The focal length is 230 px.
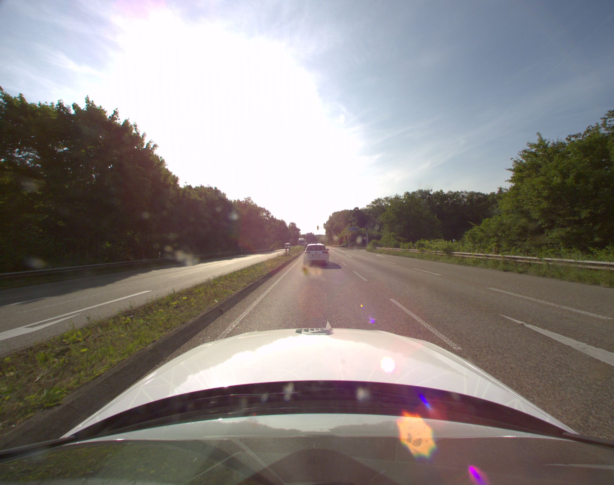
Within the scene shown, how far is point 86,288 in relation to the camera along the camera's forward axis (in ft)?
31.0

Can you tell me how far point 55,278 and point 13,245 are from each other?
152 inches

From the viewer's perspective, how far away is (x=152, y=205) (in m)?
24.8

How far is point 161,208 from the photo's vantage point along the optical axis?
2409 centimetres

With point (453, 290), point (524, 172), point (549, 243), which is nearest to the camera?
point (453, 290)

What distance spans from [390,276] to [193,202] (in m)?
31.5

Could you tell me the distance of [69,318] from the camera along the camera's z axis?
4.80m

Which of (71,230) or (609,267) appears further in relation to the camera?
(71,230)

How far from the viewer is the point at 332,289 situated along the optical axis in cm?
753

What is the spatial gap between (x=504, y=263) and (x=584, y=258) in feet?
10.2

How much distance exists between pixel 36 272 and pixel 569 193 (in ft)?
92.4

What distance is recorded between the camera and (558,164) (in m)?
11.3

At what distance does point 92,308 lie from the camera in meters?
5.57

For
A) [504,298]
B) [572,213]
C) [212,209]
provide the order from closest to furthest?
[504,298], [572,213], [212,209]

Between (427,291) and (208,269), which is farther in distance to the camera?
(208,269)

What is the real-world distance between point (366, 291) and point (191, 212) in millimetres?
33051

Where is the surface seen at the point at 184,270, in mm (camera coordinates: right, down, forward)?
(-8760, 1992, 15854)

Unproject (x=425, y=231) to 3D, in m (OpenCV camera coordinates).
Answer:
(21.55, -1.70, 43.32)

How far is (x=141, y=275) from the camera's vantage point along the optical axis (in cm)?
1384

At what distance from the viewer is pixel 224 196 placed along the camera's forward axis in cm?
4604

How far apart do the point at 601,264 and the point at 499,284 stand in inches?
150

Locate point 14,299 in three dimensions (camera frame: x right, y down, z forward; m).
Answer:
(-10.29, 1.99, 7.96)
